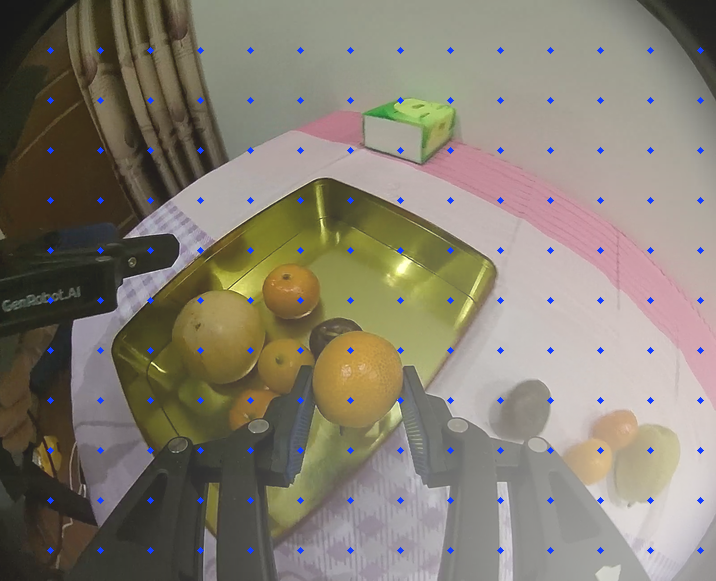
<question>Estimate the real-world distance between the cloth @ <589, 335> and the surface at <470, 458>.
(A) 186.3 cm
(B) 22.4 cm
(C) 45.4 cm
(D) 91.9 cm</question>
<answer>B</answer>
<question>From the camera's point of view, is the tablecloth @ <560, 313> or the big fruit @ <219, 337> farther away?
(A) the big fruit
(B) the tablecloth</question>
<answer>B</answer>
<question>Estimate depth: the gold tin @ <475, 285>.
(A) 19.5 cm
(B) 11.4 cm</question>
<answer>A</answer>
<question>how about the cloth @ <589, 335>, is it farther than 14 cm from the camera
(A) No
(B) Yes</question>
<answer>B</answer>
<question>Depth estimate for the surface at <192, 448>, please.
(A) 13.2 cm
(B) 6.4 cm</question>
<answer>B</answer>
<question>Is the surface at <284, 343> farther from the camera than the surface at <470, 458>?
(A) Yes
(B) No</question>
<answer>A</answer>
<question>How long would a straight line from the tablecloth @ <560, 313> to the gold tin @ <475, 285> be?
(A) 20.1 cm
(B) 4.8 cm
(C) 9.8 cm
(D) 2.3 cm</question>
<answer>C</answer>
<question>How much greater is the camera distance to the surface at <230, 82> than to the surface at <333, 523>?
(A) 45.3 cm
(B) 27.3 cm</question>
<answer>A</answer>
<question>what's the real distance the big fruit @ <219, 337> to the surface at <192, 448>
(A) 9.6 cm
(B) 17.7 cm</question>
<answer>A</answer>
